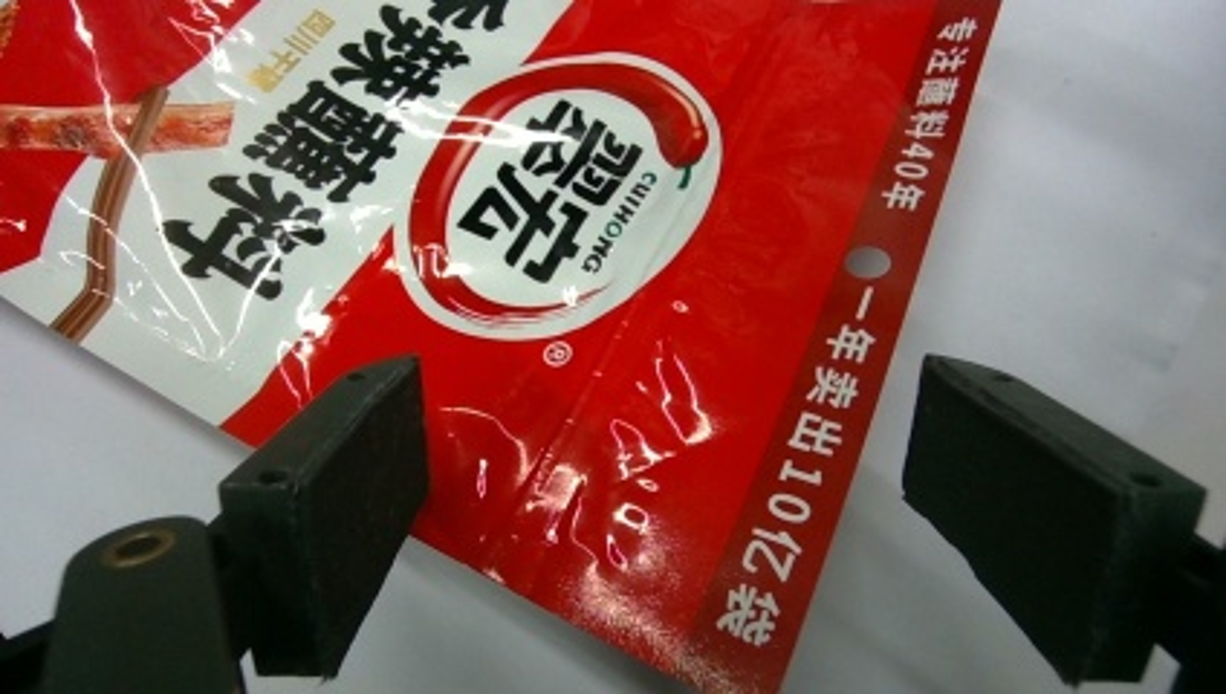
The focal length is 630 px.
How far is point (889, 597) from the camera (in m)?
0.11
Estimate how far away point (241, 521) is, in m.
0.06
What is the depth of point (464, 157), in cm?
14.0
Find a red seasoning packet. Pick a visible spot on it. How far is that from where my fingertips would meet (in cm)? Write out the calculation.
Where the fingertips would meet: at (661, 394), depth ≈ 11.2 cm
Red seasoning packet: at (588, 198), depth ≈ 13.4 cm
Ahead = object depth - fingertip depth = 13.4 - 11.2 = 2.2 cm
Right of the fingertips ≈ -1.4 cm
Down from the fingertips ≈ -4.0 cm
Total distance = √(ahead² + right² + down²) = √(2.2² + (-1.4)² + (-4.0)²) = 4.8 cm
